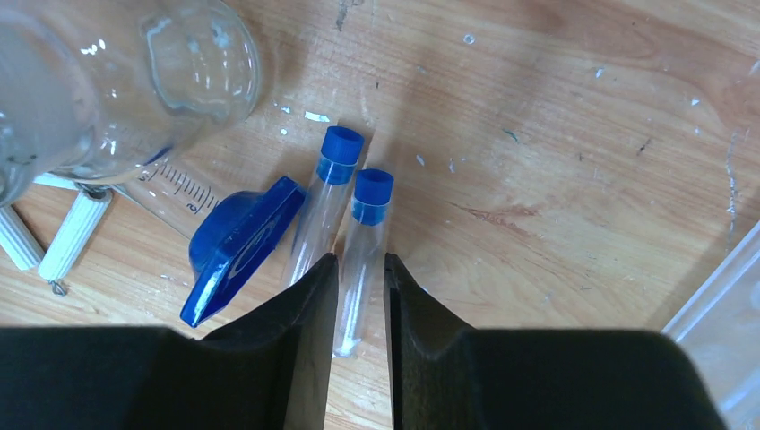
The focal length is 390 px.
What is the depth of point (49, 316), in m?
0.19
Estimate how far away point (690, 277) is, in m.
0.14
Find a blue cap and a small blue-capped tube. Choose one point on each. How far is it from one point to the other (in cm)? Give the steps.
Blue cap: at (241, 230), depth: about 10.4 cm
Small blue-capped tube: at (362, 254), depth: about 14.6 cm
Gap in the image plane: about 3.3 cm
Depth gap = 14.6 - 10.4 = 4.2 cm
Straight-line distance = sqrt(gap in the image plane^2 + depth gap^2) = sqrt(3.3^2 + 4.2^2) = 5.3 cm
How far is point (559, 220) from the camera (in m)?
0.13
